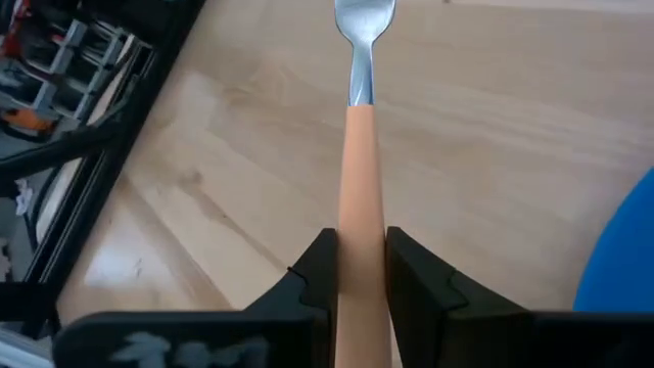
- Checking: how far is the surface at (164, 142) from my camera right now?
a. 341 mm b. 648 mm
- a
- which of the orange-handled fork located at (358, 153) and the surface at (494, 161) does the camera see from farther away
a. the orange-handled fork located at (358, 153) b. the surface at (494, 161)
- b
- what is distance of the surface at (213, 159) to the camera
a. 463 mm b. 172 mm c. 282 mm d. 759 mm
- c
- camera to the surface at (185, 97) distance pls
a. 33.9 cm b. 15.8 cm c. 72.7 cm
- a
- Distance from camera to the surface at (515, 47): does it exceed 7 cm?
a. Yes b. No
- a
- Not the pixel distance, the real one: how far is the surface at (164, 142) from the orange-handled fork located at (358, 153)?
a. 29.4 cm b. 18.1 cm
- a
